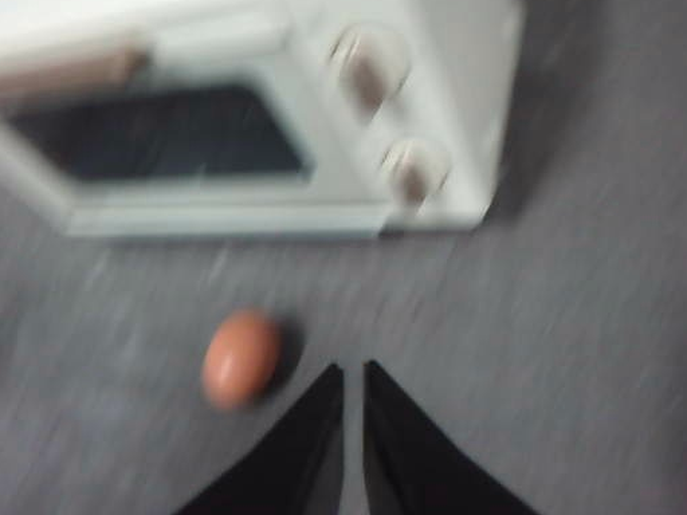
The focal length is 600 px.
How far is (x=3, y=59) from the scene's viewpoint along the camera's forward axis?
0.353 metres

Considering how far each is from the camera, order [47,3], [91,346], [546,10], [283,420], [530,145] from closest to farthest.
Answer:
[283,420] < [47,3] < [530,145] < [91,346] < [546,10]

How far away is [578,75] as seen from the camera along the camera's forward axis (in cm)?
44.4

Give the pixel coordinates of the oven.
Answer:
(258,103)

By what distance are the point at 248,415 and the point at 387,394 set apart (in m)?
0.289

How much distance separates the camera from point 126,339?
454 mm

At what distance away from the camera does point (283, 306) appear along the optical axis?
1.370 feet

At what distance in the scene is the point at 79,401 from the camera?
0.434 meters

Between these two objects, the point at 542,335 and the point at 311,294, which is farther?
the point at 311,294

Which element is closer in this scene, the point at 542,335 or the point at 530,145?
the point at 542,335

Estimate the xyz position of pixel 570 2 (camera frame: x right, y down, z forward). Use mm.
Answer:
(190, -214, 499)

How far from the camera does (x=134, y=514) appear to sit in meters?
0.364

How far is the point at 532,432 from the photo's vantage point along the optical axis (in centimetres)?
30.8

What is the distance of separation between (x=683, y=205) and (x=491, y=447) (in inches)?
7.10

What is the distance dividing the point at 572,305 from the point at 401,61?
6.60 inches

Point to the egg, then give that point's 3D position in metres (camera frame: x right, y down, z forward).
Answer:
[242,360], at (-0.059, 0.060, 0.356)

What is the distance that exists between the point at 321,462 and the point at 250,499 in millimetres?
14

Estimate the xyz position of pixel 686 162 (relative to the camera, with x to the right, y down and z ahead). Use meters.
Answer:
(0.209, -0.058, 0.367)

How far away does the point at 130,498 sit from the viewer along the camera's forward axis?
0.372m
